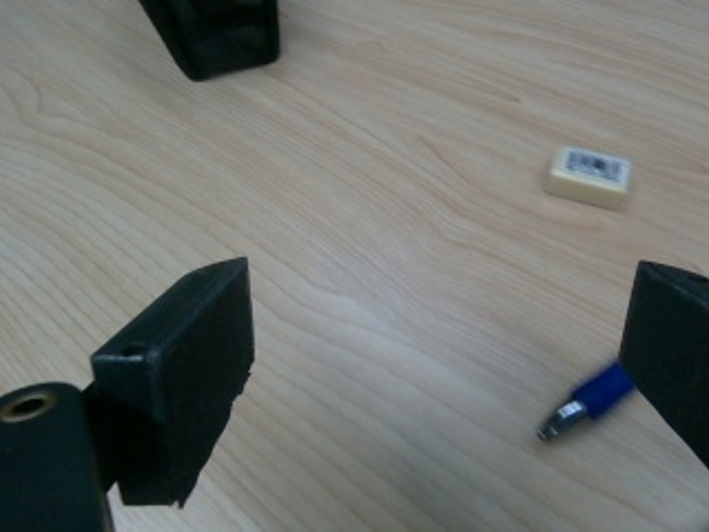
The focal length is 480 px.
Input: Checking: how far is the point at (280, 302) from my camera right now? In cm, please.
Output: Approx. 18.9 cm.
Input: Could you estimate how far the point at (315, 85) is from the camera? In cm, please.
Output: Approx. 27.9 cm.
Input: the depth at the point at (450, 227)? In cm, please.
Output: Approx. 20.5 cm.
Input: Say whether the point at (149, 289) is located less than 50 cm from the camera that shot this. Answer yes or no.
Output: Yes.
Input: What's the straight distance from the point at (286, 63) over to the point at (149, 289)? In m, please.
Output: Approx. 0.170 m.
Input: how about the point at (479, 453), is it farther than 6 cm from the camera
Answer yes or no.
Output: Yes.
